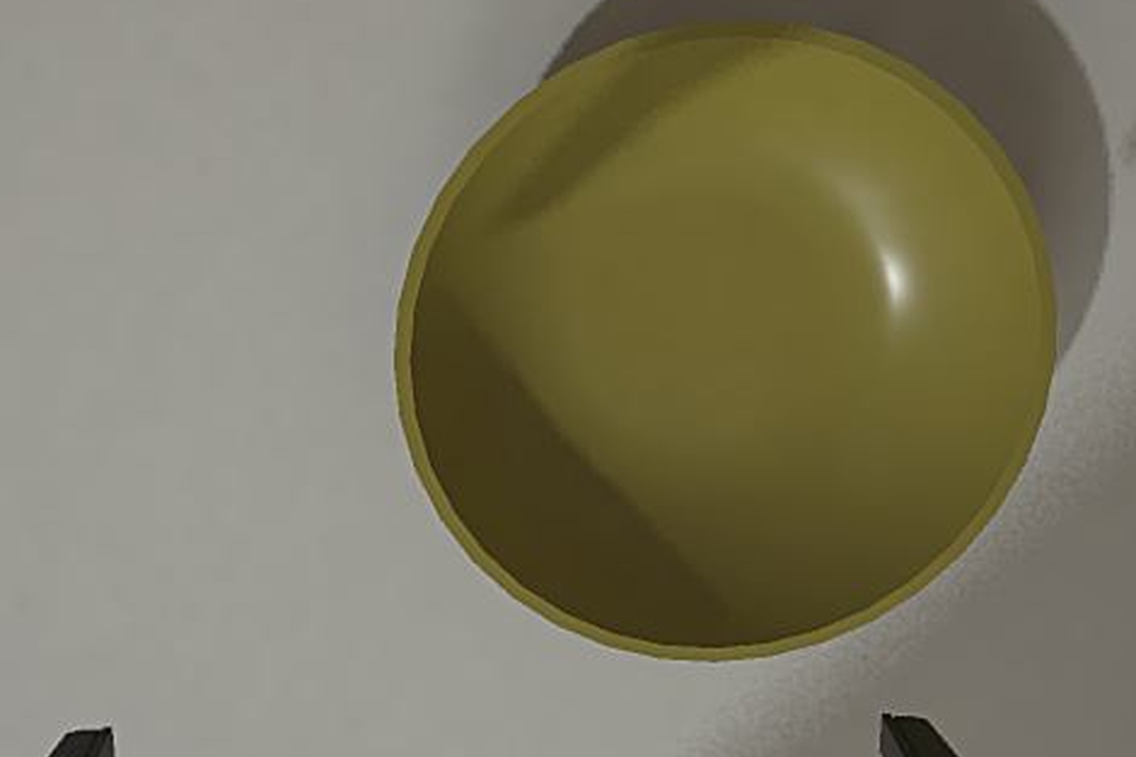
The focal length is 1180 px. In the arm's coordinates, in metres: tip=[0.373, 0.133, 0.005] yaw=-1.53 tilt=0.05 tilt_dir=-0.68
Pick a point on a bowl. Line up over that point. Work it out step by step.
Bowl: pixel (726, 339)
Going straight down, the gripper lands at: (483, 504)
Offset right in the picture ≈ 0.051 m
Offset up in the picture ≈ 0.027 m
Picture right, in the arm's axes = (cos(yaw), sin(yaw)) = (cos(-1.53), sin(-1.53)) = (0.041, -0.999)
Picture up, in the arm's axes = (-sin(yaw), cos(yaw)) = (0.999, 0.041)
Move = offset right × picture right + offset up × picture up = 0.051 × (0.041, -0.999) + 0.027 × (0.999, 0.041) = (0.029, -0.050) m
New position = tip + move = (0.373, 0.133) + (0.029, -0.050) = (0.402, 0.083) m
Distance to move = √(0.029² + (-0.050)²) = 0.058 m
Lined up before moving (within 0.02 m)? 0.058 ≥ 0.02, so no
